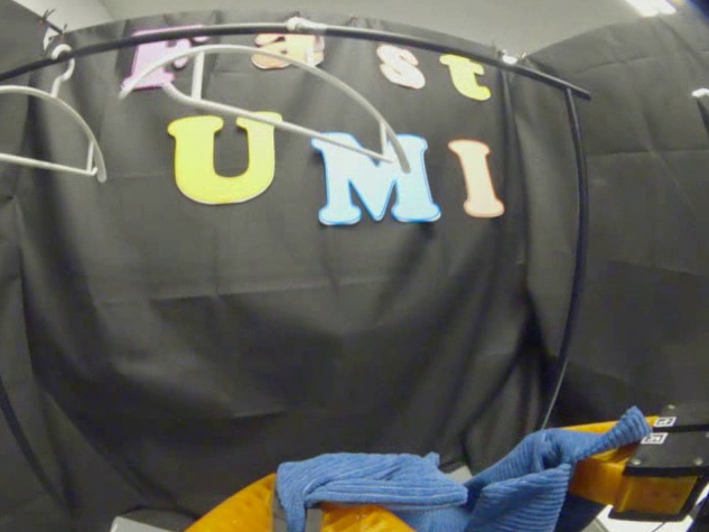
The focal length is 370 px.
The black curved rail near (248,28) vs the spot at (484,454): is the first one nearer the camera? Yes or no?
Yes
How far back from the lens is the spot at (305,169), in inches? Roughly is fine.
38 in
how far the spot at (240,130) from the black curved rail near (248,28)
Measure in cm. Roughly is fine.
65 cm
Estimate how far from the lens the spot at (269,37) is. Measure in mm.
988 mm
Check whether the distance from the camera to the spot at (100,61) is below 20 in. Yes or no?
No
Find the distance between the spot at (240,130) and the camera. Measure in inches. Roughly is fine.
37 in
